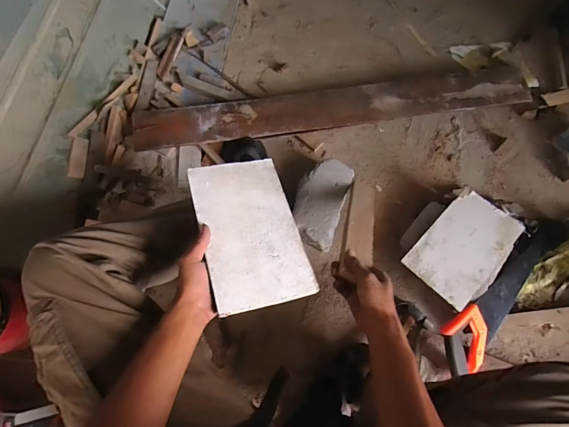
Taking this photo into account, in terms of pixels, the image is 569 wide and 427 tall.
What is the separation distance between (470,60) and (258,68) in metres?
0.630

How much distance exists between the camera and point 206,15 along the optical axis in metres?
1.041

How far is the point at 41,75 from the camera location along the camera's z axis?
30.26 inches

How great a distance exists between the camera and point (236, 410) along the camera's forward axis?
0.403 m

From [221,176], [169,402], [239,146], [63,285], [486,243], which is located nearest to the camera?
[169,402]

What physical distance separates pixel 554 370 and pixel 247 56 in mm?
1009

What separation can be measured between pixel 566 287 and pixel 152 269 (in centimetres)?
87.1

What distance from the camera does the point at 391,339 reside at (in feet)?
1.438

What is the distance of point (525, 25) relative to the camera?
3.295 ft

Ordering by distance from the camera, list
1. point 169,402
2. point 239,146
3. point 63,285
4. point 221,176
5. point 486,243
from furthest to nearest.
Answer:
point 239,146
point 486,243
point 221,176
point 63,285
point 169,402

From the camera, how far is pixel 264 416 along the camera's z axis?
41.9 cm

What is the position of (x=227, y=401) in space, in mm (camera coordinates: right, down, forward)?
(-71, 236, 408)

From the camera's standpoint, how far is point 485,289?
68.9cm

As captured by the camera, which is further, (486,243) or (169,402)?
(486,243)

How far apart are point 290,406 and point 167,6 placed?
3.910 ft

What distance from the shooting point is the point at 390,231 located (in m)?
0.801

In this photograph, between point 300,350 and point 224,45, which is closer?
point 300,350

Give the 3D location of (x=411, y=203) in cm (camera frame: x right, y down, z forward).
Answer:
(32.1, -2.6, 82.4)

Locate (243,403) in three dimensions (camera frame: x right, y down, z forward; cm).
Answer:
(-5.3, 24.2, 41.5)

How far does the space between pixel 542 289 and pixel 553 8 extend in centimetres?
89.5

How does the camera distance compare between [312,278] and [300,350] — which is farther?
[300,350]

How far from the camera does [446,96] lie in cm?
87.5

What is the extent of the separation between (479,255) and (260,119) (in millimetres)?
605
